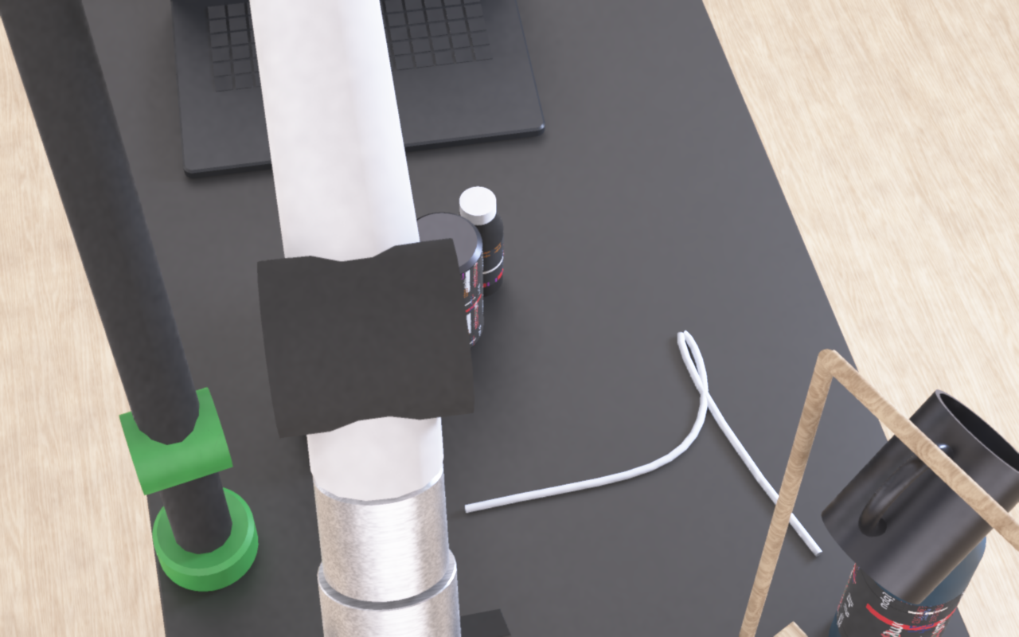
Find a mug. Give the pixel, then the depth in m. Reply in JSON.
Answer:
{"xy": [918, 506], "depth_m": 0.889}

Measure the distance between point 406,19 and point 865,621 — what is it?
75.9cm

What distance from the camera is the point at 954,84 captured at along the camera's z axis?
9.421ft

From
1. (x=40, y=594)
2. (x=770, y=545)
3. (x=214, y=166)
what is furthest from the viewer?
(x=40, y=594)

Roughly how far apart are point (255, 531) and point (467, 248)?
27.8 cm

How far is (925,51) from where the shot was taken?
114.71 inches

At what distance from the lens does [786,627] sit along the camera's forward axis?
129.3cm

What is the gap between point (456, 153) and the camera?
1570 millimetres

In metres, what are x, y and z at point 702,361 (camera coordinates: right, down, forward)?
(0.163, 0.037, 1.435)

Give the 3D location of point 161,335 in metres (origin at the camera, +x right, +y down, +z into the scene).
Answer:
(-0.228, 0.011, 1.115)

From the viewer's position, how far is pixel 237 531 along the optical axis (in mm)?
1309

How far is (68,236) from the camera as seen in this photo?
105.44 inches

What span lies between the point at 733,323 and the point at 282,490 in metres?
0.41

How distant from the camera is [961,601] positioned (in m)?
2.33

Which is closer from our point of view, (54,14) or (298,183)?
(298,183)

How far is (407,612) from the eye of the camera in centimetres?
82.8

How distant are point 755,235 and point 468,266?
306 millimetres

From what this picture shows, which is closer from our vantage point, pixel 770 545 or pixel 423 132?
pixel 770 545
